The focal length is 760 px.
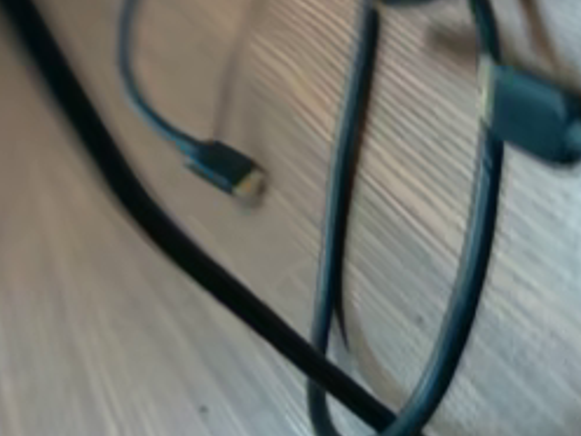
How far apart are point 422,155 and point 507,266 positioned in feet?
0.160

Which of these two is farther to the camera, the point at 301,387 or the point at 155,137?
the point at 155,137

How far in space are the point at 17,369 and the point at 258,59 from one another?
19.7 centimetres

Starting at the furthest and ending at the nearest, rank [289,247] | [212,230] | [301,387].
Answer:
1. [212,230]
2. [289,247]
3. [301,387]

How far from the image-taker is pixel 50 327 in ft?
1.222

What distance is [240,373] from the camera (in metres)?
0.260

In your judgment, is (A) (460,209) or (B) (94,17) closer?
(A) (460,209)

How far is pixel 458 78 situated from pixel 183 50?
16.5cm

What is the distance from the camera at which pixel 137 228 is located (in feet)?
1.111

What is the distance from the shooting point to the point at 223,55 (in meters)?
0.327

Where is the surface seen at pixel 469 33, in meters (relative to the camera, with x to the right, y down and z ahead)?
(0.054, -0.055, 0.226)

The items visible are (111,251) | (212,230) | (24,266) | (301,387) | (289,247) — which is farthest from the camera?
(24,266)

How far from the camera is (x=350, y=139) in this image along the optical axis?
0.251m

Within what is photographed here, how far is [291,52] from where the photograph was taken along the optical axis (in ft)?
0.956

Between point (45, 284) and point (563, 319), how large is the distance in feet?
0.927

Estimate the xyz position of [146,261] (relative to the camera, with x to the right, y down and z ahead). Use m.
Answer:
(-0.058, 0.018, 0.325)

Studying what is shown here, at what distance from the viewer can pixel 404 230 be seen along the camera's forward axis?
8.75 inches

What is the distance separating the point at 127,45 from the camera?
39.7 cm

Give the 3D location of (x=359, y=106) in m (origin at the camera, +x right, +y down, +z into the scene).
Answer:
(0.024, -0.037, 0.253)

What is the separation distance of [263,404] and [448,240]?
8.4 centimetres

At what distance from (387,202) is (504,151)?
42 millimetres

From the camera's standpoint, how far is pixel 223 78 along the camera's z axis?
0.322m

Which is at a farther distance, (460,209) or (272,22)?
(272,22)
